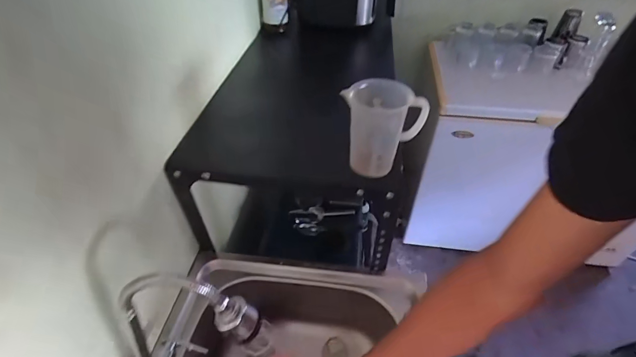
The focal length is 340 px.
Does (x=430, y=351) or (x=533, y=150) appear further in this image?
(x=533, y=150)

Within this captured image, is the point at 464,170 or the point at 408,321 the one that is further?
the point at 464,170

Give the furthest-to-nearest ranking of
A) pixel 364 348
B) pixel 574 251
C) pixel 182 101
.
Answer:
pixel 364 348 > pixel 182 101 > pixel 574 251

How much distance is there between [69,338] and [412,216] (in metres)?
1.25

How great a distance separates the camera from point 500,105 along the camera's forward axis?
46.84 inches

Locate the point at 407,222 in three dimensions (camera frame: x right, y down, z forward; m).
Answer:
(0.385, 0.188, 1.441)

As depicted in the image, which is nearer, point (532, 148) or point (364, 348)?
point (364, 348)

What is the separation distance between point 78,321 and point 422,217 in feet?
4.17

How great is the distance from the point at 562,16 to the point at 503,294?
1.44 metres

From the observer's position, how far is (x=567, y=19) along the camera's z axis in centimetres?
130.5

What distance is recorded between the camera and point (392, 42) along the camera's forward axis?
1.31 metres

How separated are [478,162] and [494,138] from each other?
0.11 meters

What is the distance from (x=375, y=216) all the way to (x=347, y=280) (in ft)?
2.16

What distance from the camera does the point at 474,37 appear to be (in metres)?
1.32

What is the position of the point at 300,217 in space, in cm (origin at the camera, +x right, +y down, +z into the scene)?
(-4.9, 10.5, 91.2)

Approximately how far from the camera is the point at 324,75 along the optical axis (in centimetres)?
122.8

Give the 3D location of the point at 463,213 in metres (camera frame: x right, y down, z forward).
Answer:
(0.614, 0.148, 1.421)

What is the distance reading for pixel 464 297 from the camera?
37.9cm

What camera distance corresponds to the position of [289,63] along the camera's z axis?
1113mm

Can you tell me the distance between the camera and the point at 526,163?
128.0cm

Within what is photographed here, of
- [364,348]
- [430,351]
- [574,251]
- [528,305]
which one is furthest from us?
[364,348]

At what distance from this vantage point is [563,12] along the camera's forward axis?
1.33 metres

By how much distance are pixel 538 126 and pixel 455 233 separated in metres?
0.56
